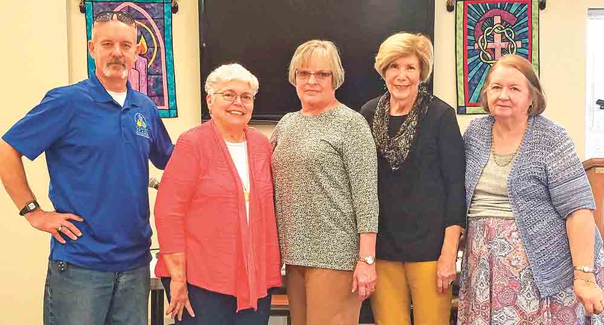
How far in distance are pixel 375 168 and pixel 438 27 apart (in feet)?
6.64

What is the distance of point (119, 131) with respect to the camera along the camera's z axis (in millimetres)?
2014

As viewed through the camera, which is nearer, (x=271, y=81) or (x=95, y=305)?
(x=95, y=305)

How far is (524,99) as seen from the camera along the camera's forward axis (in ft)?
6.61

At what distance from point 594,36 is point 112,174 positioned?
328 centimetres

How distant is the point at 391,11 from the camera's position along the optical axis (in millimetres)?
3723

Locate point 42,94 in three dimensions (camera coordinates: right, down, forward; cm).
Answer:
(-158, -41, 361)

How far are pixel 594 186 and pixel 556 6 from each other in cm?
136

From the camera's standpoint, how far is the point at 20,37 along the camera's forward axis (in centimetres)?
359

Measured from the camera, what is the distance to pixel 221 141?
203 centimetres

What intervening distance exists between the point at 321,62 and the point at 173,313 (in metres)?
1.00

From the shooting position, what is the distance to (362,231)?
80.3 inches

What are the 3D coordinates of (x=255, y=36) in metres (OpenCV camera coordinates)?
(-0.29, -0.79, 3.71)

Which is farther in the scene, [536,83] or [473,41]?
[473,41]

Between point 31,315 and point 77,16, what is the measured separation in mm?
1870

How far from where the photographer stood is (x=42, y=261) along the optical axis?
3609 mm

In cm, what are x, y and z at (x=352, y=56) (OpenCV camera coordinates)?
(32, -67, 374)

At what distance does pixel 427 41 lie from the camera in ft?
7.09

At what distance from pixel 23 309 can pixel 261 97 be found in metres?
1.94

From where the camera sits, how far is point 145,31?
372 centimetres
